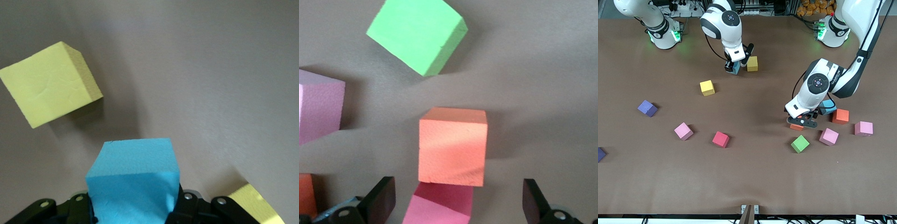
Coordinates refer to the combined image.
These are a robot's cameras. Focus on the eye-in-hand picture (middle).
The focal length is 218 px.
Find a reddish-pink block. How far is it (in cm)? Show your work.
Location: (438, 215)
Edge pixels: (407, 211), (470, 215)
Span in pixels = √((470 − 407)² + (215 − 211)²) = 63 px
Real span ≈ 6.1 cm
Distance = focal length × real span / span in pixels = 218 × 6.1 / 63 = 21.1 cm
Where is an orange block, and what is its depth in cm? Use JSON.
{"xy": [452, 146], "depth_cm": 19.3}
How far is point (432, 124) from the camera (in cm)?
19.0
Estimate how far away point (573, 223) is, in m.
0.102
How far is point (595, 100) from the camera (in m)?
0.241
